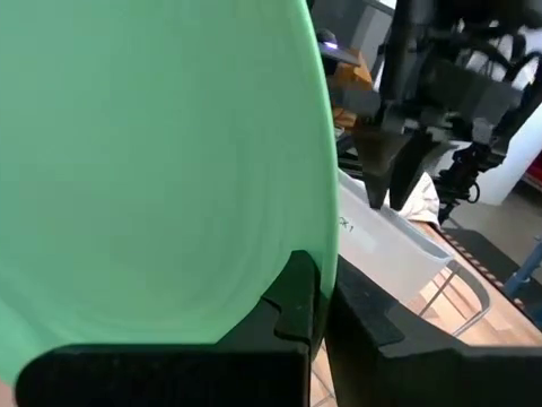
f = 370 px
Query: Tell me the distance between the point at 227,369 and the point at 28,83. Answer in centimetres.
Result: I'd say 14.8 cm.
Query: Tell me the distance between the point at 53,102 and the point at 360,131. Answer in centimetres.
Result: I'd say 24.5 cm.
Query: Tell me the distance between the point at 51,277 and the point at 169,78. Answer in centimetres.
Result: I'd say 11.3 cm.
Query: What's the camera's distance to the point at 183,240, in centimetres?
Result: Maybe 14.2 cm.
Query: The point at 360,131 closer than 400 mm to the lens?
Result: Yes.
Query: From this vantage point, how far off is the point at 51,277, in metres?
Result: Maybe 0.169 m.
